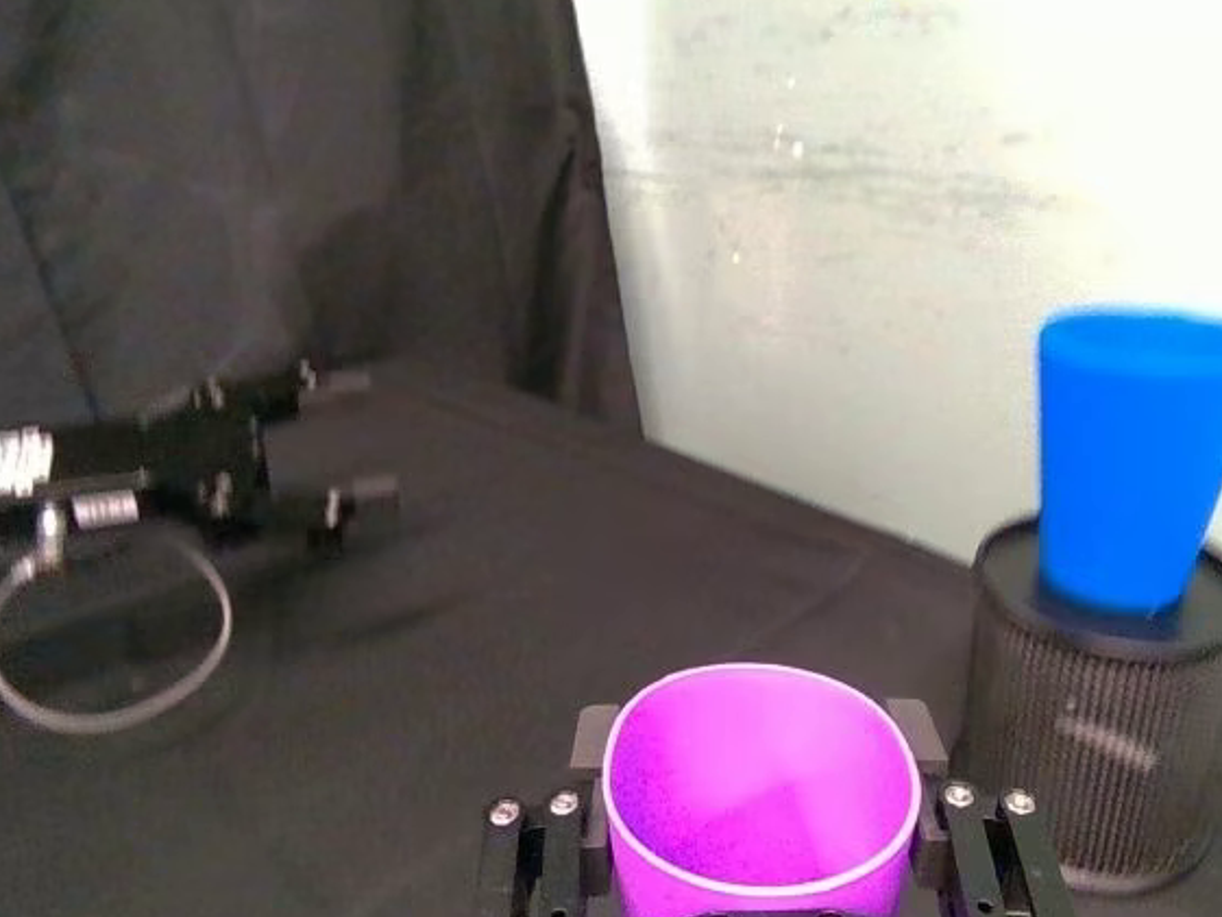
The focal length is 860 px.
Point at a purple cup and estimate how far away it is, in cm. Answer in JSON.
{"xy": [761, 783], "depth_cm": 16.6}
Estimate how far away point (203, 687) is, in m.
0.40
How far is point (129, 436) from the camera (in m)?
0.36
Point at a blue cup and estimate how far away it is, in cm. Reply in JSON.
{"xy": [1149, 390], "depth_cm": 22.7}
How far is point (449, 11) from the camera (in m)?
0.80
